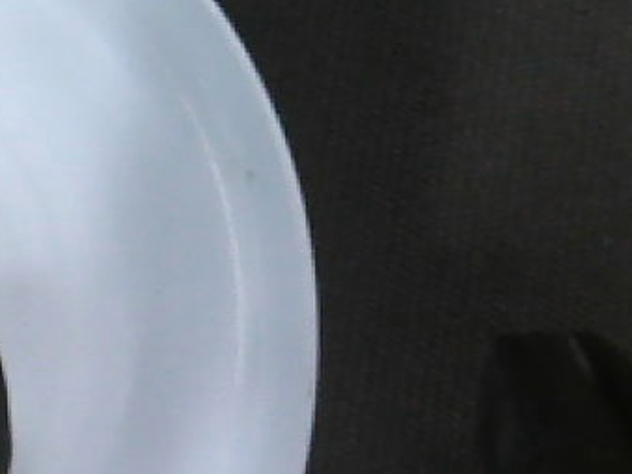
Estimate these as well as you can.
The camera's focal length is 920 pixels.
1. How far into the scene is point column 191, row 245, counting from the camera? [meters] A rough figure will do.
0.16 m
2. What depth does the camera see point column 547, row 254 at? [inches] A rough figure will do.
7 in
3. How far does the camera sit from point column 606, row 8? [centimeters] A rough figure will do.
18 cm
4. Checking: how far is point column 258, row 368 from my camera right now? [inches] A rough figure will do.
6 in
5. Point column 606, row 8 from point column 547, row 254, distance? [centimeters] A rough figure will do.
5 cm
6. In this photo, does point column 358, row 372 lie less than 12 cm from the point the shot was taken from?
no
